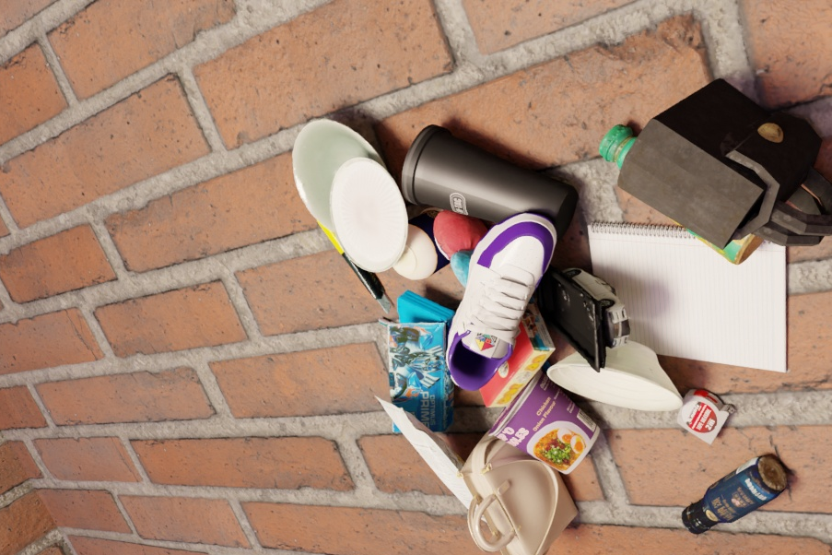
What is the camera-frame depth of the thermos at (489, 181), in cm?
107.6
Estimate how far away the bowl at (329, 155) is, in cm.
120.9
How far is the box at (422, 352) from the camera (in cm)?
128.3
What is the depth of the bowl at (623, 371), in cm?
108.7
